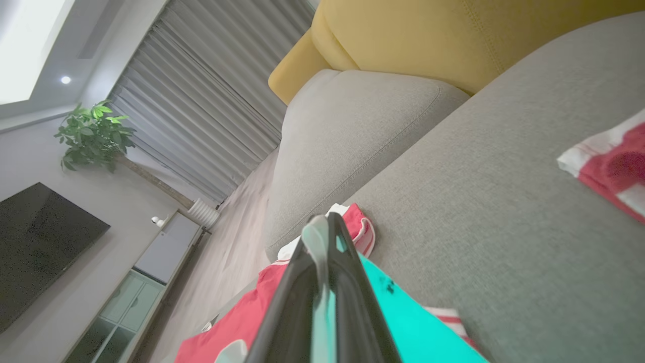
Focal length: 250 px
I'd like the distance from the camera to pixel (x=433, y=169). Around 26.2 cm.
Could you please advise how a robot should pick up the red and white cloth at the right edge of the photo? Pinch a raised fold of the fabric gently and lift it slowly so that it doesn't snag.
What's the length of the vector from pixel (x=529, y=228) to pixel (x=71, y=262)? Around 282.8 cm.
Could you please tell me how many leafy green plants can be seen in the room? There is one leafy green plant in view.
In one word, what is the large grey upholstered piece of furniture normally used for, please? Sitting
Estimate how far pixel (x=566, y=123) lies from the potted plant at (x=95, y=133) in the physical scene. Around 380.4 cm.
What's the camera's distance to the potted plant at (x=95, y=133)? Around 271.6 cm.
